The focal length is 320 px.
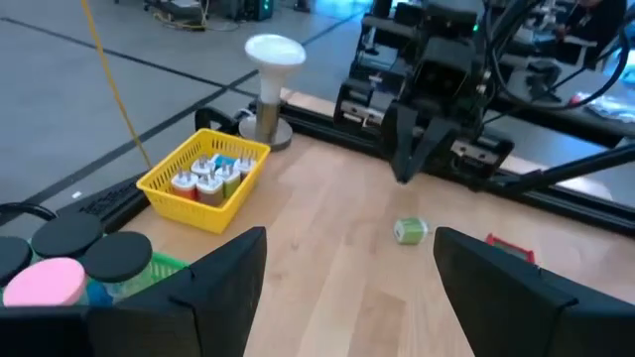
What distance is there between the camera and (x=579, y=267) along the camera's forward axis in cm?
46.1

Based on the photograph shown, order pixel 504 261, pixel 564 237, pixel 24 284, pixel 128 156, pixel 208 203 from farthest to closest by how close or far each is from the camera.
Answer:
pixel 128 156 > pixel 564 237 > pixel 208 203 > pixel 24 284 > pixel 504 261

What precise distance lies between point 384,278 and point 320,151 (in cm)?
27.8

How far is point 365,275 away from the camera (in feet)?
1.294

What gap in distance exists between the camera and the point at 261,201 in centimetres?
46.9

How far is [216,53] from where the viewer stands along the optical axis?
3229mm

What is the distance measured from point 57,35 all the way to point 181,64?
4.108ft

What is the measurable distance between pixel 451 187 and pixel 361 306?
31.0 centimetres

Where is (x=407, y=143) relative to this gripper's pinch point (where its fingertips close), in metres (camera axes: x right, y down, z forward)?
(0.073, -0.056, 0.198)

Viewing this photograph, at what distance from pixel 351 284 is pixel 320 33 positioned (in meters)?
4.439

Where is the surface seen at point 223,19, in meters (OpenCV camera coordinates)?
(-1.267, -2.143, 4.198)

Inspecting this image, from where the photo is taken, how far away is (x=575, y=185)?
0.616 m

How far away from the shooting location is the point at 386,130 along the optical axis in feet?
1.082

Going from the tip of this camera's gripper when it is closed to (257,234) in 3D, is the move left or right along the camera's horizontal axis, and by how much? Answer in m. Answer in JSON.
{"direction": "left", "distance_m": 0.029}

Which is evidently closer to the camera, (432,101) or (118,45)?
(432,101)

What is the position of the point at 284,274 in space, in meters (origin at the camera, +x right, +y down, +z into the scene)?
(-0.042, 0.108, 0.378)

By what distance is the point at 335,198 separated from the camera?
0.498m

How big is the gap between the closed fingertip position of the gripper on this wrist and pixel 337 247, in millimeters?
320

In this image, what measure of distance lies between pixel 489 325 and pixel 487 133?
282 mm

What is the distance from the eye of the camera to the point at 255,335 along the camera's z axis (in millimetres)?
317

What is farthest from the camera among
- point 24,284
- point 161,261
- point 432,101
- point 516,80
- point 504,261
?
point 516,80

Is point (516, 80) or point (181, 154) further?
point (516, 80)

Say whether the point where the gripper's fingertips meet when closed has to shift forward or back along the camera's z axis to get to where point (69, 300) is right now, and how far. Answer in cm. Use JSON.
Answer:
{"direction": "forward", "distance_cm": 10.8}

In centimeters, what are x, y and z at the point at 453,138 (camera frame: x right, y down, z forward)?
(13.2, -4.4, 31.7)

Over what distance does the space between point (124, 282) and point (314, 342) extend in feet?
0.600

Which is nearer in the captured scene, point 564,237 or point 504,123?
point 564,237

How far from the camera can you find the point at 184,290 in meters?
0.064
